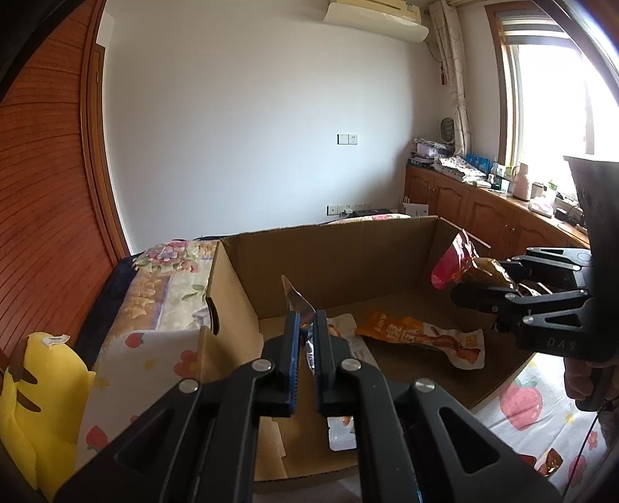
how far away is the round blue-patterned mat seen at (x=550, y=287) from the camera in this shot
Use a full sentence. This image doesn't seem to have a round blue-patterned mat in it.
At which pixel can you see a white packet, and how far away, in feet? (x=362, y=353), 0.8 ft
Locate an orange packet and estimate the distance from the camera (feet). (x=422, y=337), 0.8 ft
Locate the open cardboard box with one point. (x=341, y=267)
